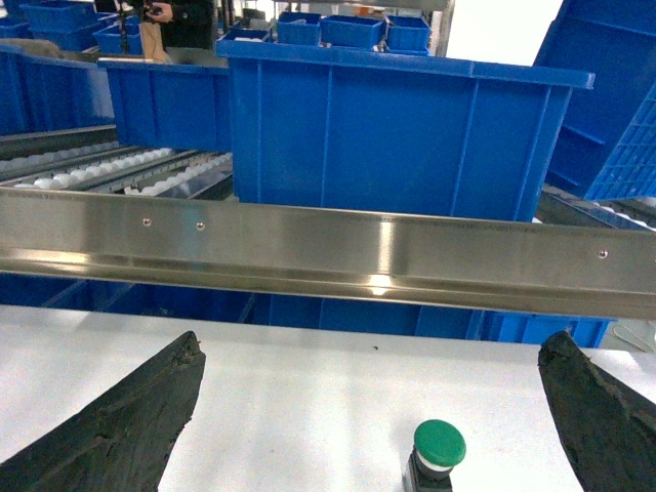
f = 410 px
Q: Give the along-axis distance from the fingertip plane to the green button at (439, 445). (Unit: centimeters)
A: 10.9
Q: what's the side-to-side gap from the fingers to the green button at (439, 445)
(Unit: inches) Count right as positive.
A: 2.5
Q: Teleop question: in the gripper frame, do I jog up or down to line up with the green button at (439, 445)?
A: down
